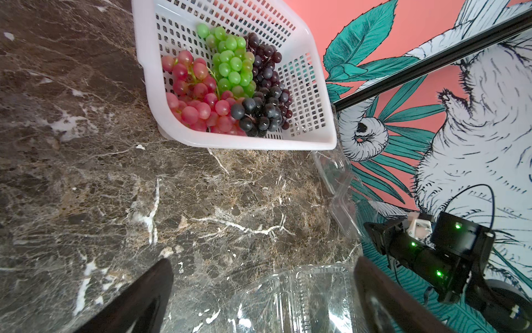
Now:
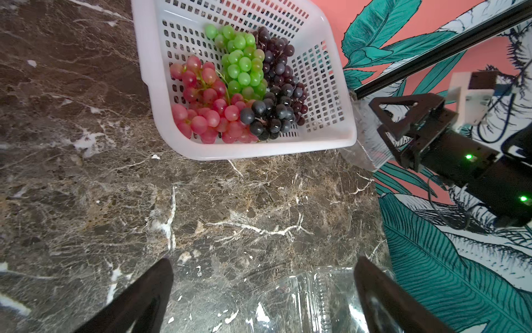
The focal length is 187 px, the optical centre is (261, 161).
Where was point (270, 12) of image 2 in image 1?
[260, 20]
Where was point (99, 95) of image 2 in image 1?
[83, 78]
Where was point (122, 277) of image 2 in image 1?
[97, 272]
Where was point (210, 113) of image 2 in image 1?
[202, 106]
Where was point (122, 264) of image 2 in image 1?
[98, 257]
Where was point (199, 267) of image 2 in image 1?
[181, 264]
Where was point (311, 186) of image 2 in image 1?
[293, 188]
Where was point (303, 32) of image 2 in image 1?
[290, 43]
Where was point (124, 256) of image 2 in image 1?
[101, 249]
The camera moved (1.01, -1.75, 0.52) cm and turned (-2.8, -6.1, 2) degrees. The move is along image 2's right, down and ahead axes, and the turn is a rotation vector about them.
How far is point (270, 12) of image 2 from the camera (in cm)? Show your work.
Same point in image 1: (260, 20)
Lens distortion: small, but non-square pixels can throw off triangulation
Depth: about 31.9 cm
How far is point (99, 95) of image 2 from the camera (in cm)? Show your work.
Same point in image 1: (83, 78)
Lens distortion: small, but non-square pixels can throw off triangulation
Depth: about 20.9 cm
